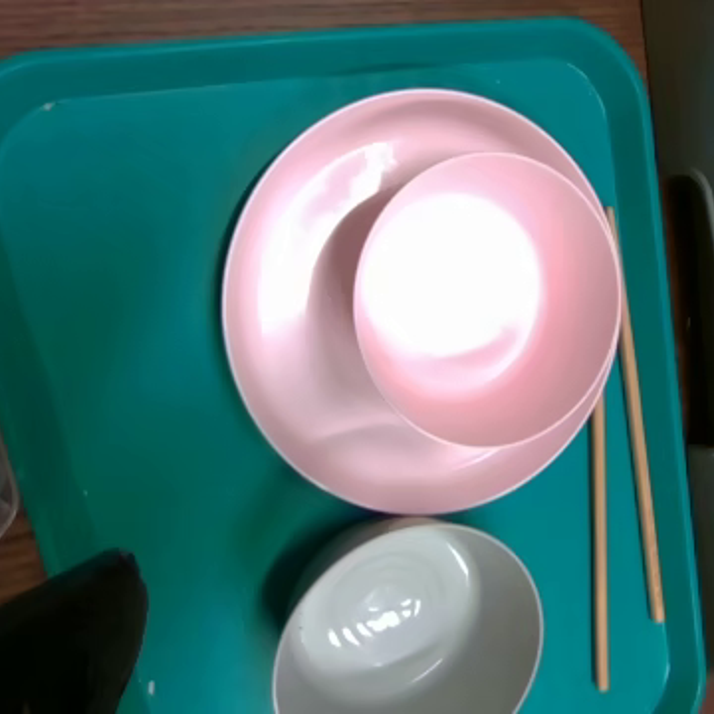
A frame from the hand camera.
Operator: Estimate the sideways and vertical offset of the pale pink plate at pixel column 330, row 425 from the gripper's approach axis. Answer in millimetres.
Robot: left by 54 mm, down by 78 mm
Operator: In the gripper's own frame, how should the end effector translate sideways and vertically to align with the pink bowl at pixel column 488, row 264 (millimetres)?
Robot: right by 16 mm, down by 21 mm
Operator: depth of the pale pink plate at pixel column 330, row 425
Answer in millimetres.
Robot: roughly 281 mm
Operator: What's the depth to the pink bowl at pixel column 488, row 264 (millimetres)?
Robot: roughly 301 mm
